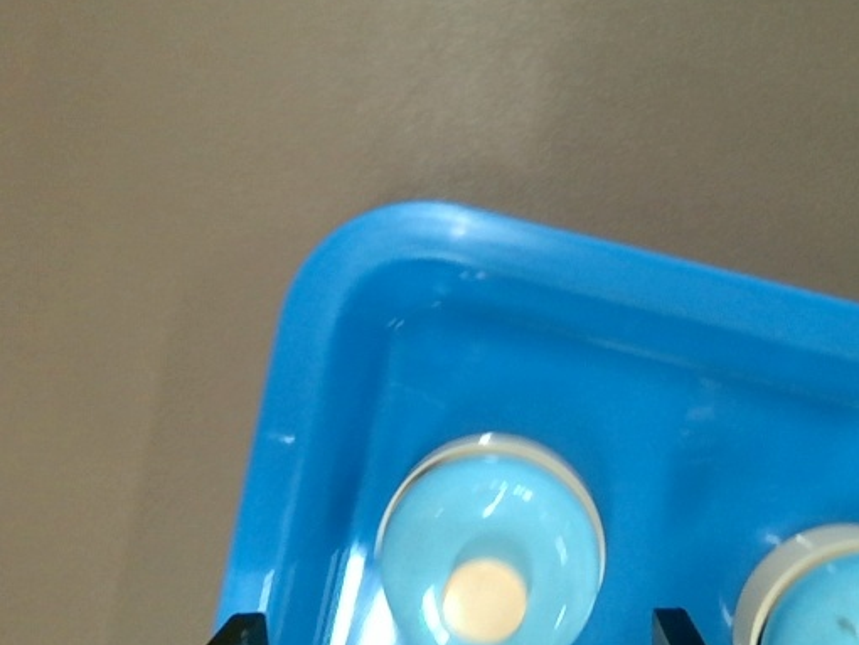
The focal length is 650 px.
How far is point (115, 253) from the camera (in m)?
0.191
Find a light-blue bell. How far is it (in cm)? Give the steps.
Location: (490, 559)
Opposite edges: (390, 507), (592, 608)
Apparent span = sqrt((592 - 390)**2 + (608 - 507)**2) = 226 px
Physical span ~ 5.7 cm
Depth = focal length * physical span / apparent span = 650 * 5.7 / 226 = 16.4 cm
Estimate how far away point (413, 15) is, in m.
0.184
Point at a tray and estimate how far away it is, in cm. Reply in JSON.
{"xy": [465, 238], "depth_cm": 15.5}
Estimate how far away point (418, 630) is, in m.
0.159
